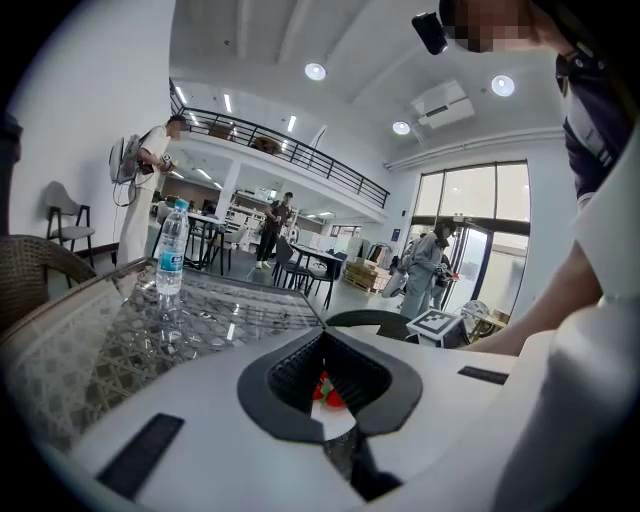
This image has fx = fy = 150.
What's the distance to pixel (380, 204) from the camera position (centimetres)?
about 485 cm
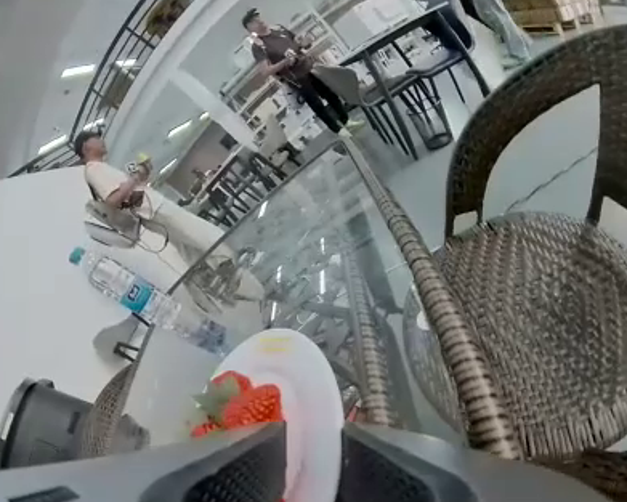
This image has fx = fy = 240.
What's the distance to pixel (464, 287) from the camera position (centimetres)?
about 34 cm
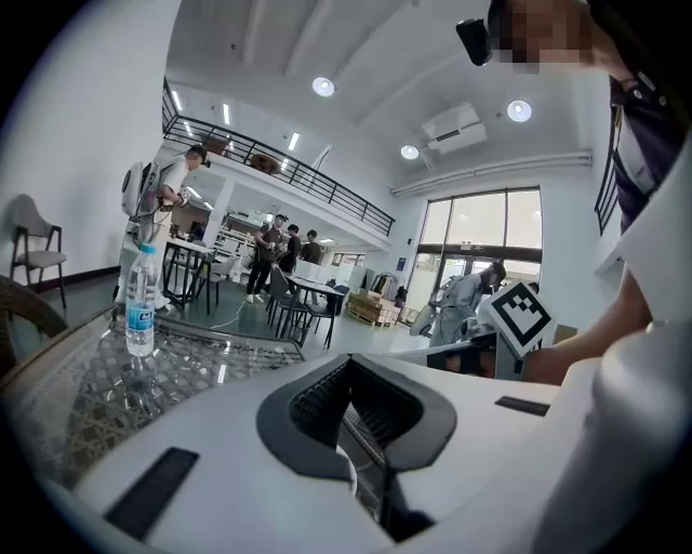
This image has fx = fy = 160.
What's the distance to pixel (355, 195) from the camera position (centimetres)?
about 430 cm
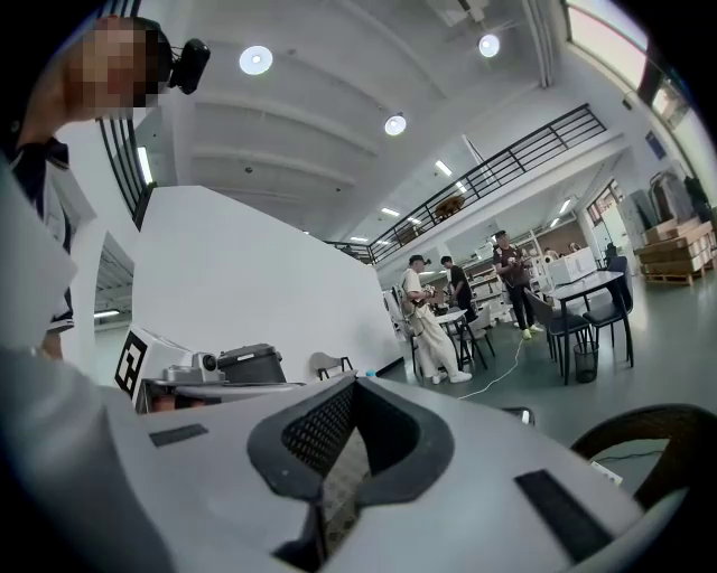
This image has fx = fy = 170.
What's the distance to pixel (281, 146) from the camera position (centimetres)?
about 299 cm
